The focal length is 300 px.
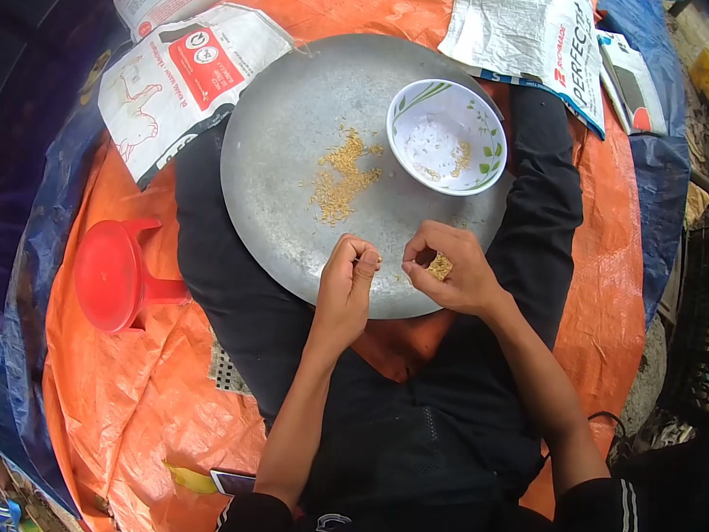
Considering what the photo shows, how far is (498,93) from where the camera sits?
1.456 ft

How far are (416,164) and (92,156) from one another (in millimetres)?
824

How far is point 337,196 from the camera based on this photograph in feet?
1.50

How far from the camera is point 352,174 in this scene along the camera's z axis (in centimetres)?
46.1

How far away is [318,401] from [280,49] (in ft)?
1.78

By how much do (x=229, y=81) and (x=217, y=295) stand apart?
15.39 inches

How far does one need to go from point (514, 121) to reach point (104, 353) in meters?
1.01

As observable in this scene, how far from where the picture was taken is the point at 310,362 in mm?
310

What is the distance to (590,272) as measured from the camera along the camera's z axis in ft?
1.40

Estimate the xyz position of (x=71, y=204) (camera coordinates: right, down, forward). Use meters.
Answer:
(-0.739, -0.167, 0.492)

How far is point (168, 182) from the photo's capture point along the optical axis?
50.2 centimetres

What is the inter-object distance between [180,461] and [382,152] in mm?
805

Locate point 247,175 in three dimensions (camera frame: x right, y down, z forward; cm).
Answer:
(-16.6, -14.2, 42.7)

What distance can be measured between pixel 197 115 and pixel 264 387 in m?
0.48

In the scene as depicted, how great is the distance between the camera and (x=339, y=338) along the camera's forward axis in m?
0.30

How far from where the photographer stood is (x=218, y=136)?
440 mm

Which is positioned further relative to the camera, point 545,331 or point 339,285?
point 545,331

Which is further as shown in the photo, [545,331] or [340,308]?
[545,331]

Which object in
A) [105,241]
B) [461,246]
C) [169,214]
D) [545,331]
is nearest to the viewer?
[461,246]

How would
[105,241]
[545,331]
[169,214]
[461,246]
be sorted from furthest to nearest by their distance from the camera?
[169,214] > [105,241] > [545,331] > [461,246]

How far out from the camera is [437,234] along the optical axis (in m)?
0.29

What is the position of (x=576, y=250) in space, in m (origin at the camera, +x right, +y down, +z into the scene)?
(0.429, -0.030, 0.448)

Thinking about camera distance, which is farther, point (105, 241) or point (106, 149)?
point (106, 149)
